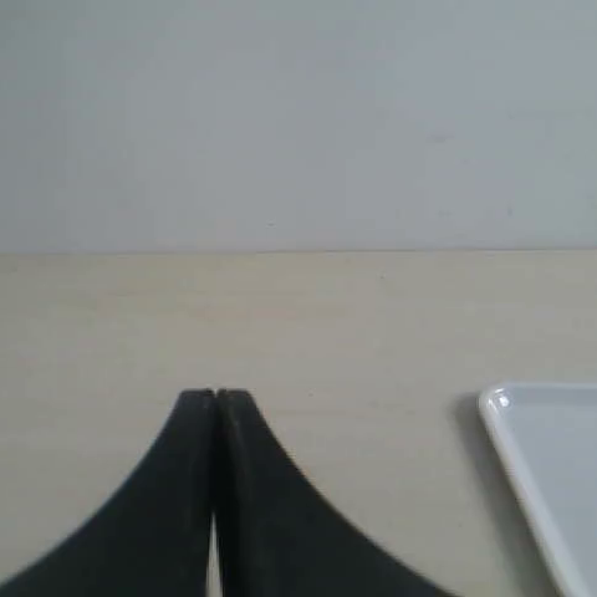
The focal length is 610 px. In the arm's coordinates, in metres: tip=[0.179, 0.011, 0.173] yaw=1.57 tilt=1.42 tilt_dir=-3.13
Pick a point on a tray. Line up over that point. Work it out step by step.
Tray: at (554, 463)
Spot straight below the gripper: below the image
Gap right in the image ≈ 0.200 m
Gap up in the image ≈ 0.194 m
Image right, in the arm's axes = (cos(yaw), sin(yaw)) = (cos(1.57), sin(1.57)) = (0.001, 1.000)
Image up, in the arm's axes = (-sin(yaw), cos(yaw)) = (-1.000, 0.001)
Move = gap right × image right + gap up × image up = 0.200 × (0.001, 1.000) + 0.194 × (-1.000, 0.001) = (-0.194, 0.200) m
New position = tip + move = (0.179, 0.011) + (-0.194, 0.200) = (-0.015, 0.211) m
Length of the move = √((-0.194)² + 0.200²) = 0.279 m
Lined up before moving (within 0.02 m)? 0.279 ≥ 0.02, so no
